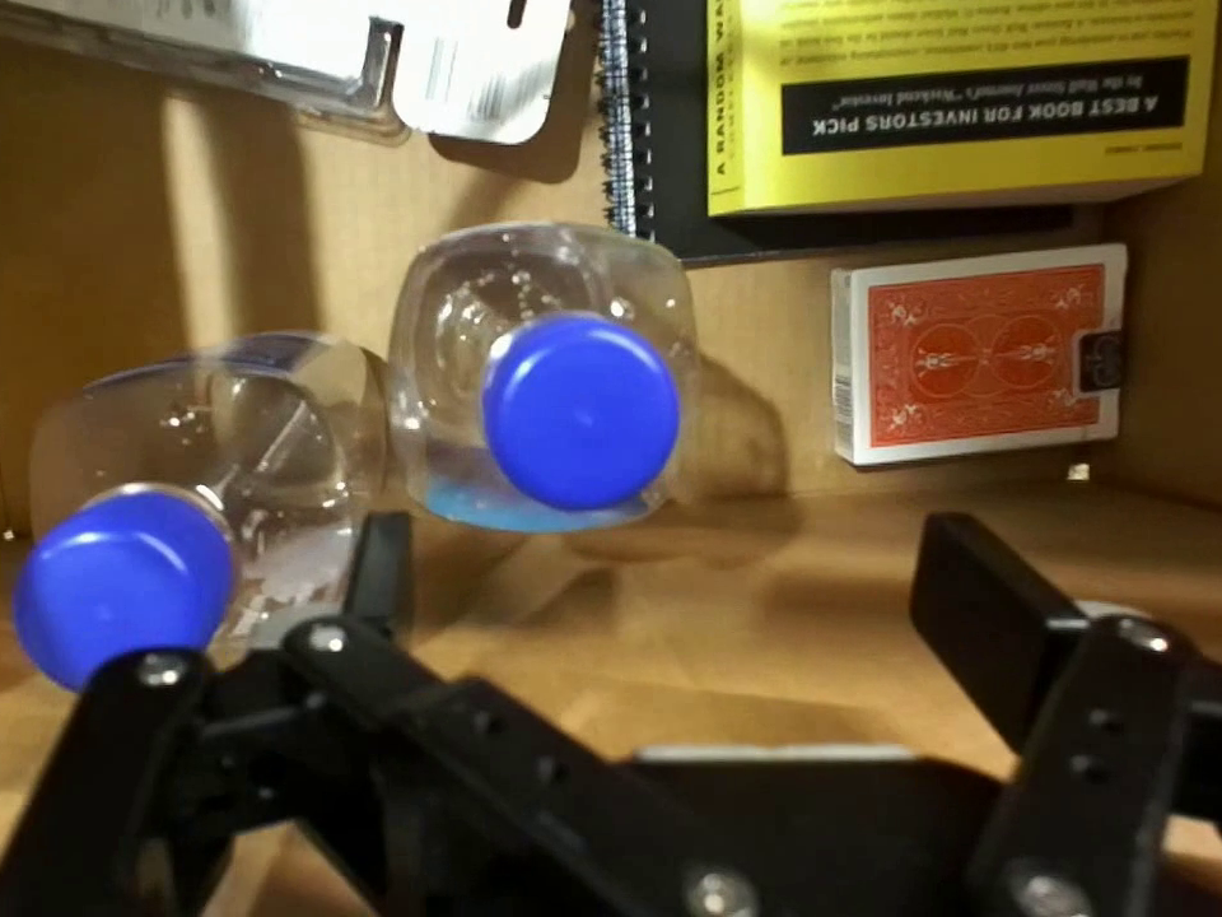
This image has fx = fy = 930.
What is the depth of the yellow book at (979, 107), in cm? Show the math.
True span ≈ 14.4 cm
Opposite edges: (709, 107), (1208, 107)
Apparent span = 1208 − 709 = 499 px
Distance = focal length × true span / apparent span = 930 × 14.4 / 499 = 26.8 cm
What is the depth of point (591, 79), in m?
0.30
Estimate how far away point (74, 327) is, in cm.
30.8
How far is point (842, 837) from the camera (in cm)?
8.6
